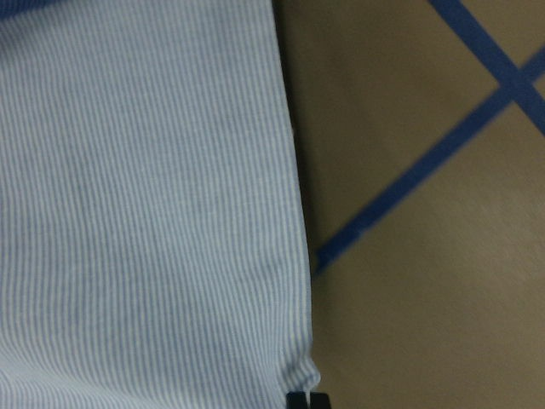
Prompt: Assess if the spot at (164,41) is at a larger distance from the camera than the spot at (490,341). Return a boolean.
Response: false

Prompt: How far is the spot at (298,19) from me, looking through this camera (mm)? Just the number.
Response: 168

Prompt: Please tell me the depth of the spot at (111,140) as seen from the camera. Use mm. Just the number.
Response: 181

Prompt: Tell me how far it is between the spot at (111,140) and the spot at (61,334). Use mm. Just the number.
Response: 92

Prompt: How far back from the lens is the spot at (31,231) (mm)? Just the number.
Response: 184

Prompt: What's the z-distance of the spot at (61,334) from the camera (mm)? Just the number.
Response: 181

